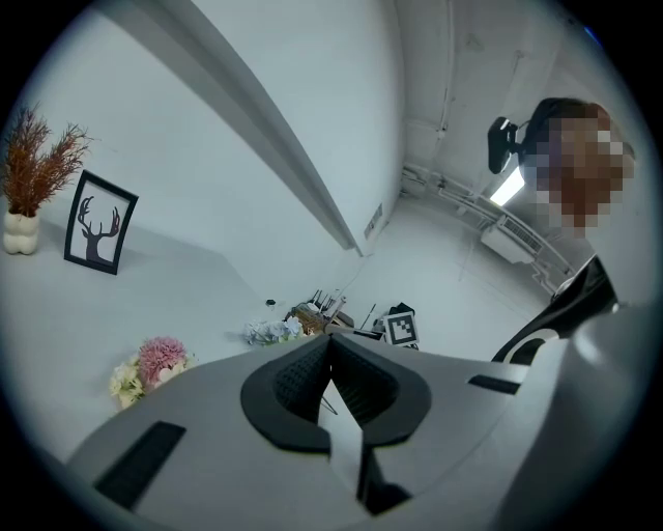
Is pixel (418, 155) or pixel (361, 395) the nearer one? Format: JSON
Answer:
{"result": "pixel (361, 395)"}
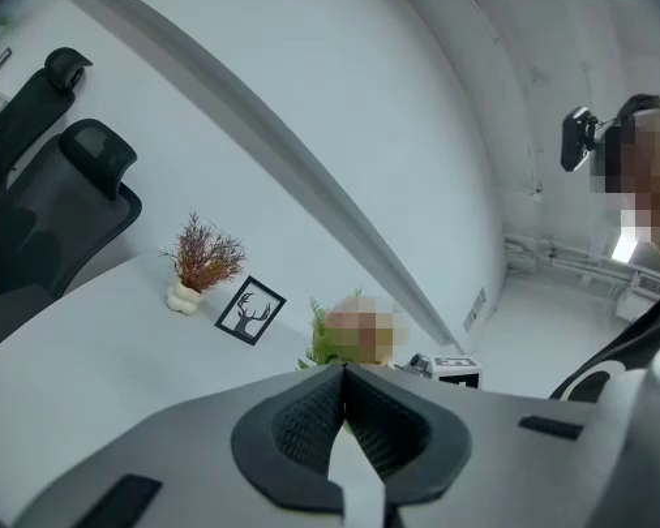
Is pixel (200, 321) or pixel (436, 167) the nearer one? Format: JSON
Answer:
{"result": "pixel (200, 321)"}
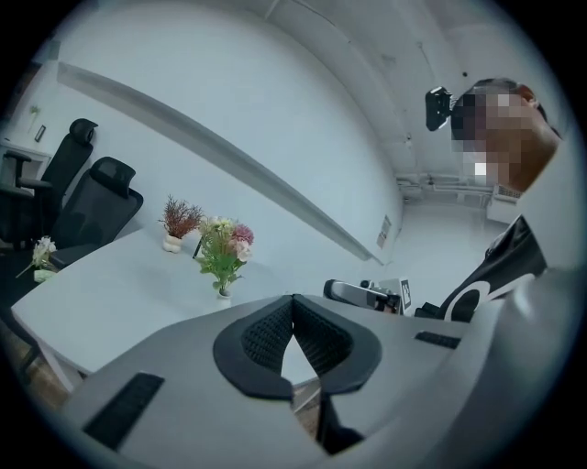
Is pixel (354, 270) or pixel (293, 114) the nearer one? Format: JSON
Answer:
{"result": "pixel (293, 114)"}
